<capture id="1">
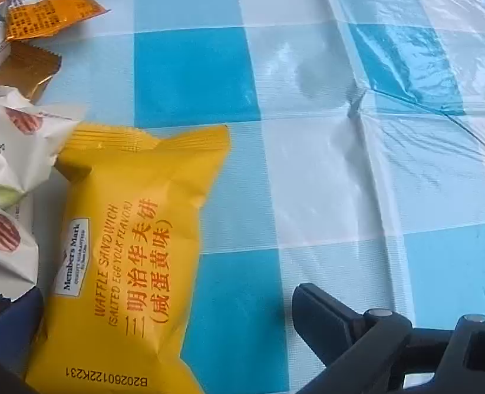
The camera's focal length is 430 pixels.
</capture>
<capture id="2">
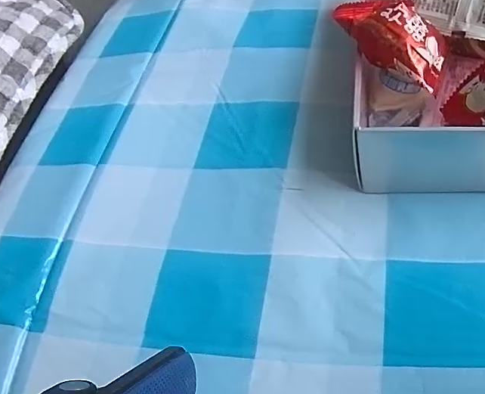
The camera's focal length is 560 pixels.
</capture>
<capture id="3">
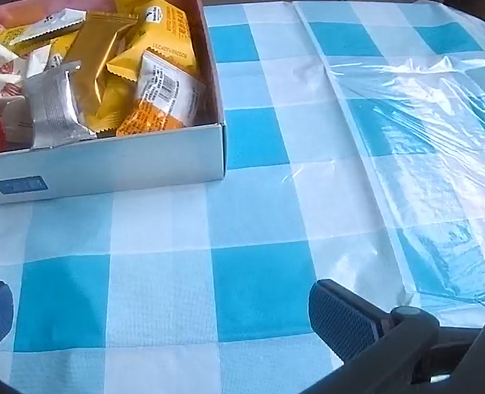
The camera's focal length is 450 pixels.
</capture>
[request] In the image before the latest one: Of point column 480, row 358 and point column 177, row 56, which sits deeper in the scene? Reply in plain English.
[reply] Between point column 480, row 358 and point column 177, row 56, the more distant from the lens is point column 177, row 56.
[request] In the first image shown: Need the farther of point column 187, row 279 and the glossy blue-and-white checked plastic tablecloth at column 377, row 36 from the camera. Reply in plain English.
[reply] Out of point column 187, row 279 and the glossy blue-and-white checked plastic tablecloth at column 377, row 36, the one further from the camera is the glossy blue-and-white checked plastic tablecloth at column 377, row 36.
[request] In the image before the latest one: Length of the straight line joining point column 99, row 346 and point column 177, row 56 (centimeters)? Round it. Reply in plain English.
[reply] The estimated distance from point column 177, row 56 to point column 99, row 346 is 22 centimeters.
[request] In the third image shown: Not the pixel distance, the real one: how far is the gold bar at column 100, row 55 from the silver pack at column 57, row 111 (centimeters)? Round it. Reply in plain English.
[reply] Taking depth into account, the gold bar at column 100, row 55 and the silver pack at column 57, row 111 are 7 centimeters apart.
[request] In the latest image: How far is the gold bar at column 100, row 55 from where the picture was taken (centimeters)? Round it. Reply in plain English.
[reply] The photo places the gold bar at column 100, row 55 at a depth of 28 centimeters.
